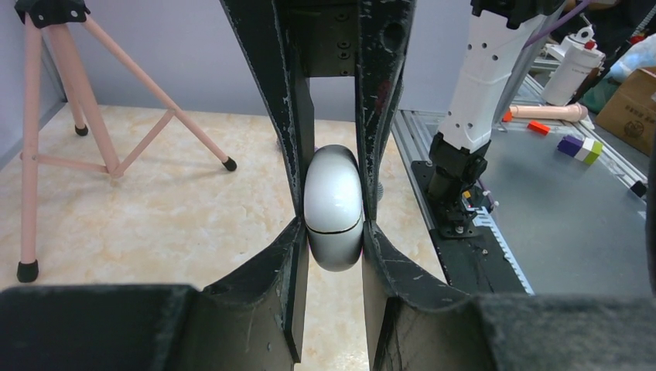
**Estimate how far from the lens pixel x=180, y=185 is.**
Looks like 57.0 centimeters.

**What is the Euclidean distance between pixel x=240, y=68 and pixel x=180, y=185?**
Approximately 30.9 centimeters.

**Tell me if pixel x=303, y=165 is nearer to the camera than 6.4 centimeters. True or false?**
false

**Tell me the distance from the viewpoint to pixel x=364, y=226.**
The depth is 13.2 centimeters.

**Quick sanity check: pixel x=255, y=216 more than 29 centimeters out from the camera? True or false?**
true

